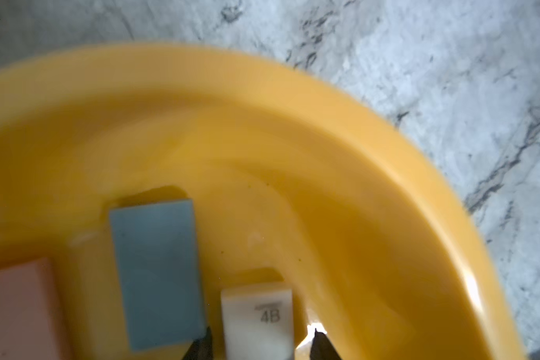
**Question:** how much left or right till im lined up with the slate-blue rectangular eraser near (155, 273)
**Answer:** left: 3.0 cm

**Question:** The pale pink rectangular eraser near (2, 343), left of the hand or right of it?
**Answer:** left

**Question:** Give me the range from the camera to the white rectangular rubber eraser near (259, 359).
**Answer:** 8.1 cm

